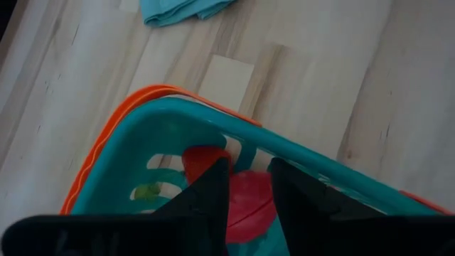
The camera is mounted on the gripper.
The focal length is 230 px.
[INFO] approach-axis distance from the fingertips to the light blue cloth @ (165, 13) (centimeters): 15
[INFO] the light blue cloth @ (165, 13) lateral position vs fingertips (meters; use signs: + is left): +0.07
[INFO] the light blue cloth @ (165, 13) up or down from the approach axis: up
